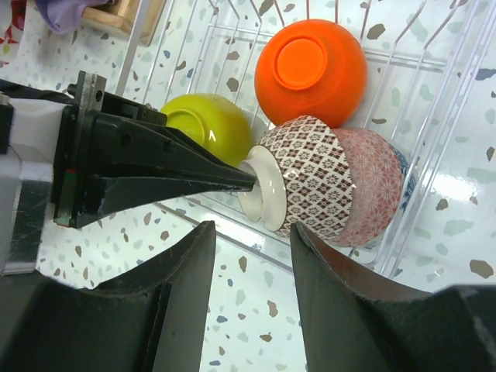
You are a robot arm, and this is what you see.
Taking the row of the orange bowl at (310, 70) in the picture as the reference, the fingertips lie below it.
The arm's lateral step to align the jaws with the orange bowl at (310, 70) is 1.9 inches right.
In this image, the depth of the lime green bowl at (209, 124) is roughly 11.8 inches.
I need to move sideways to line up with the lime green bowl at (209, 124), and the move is 1.7 inches left.
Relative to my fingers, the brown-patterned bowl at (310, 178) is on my right.
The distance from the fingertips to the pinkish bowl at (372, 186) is 5.3 inches.
